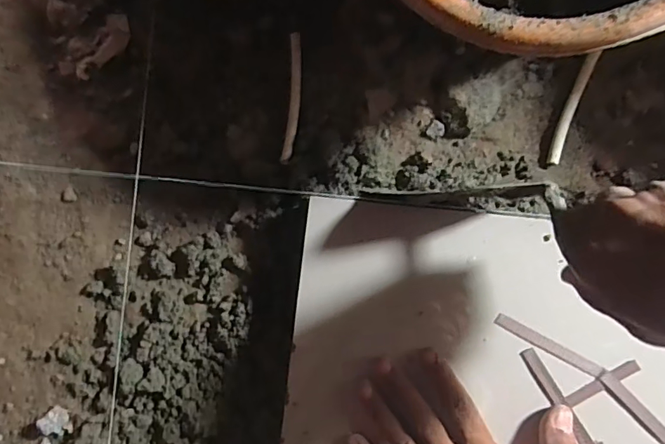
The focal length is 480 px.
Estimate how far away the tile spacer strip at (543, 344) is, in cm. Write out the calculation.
Edges: (496, 317), (601, 374)
Physical span ≈ 9.3 cm
Span in pixels = √((601 - 496)² + (374 - 317)²) = 119 px
Depth = focal length × physical span / span in pixels = 480 × 9.3 / 119 = 37.5 cm
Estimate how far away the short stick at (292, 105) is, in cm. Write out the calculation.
Edges: (298, 32), (287, 161)
Physical span ≈ 12.4 cm
Span in pixels = √((298 - 287)² + (161 - 32)²) = 129 px
Depth = focal length × physical span / span in pixels = 480 × 12.4 / 129 = 46.1 cm
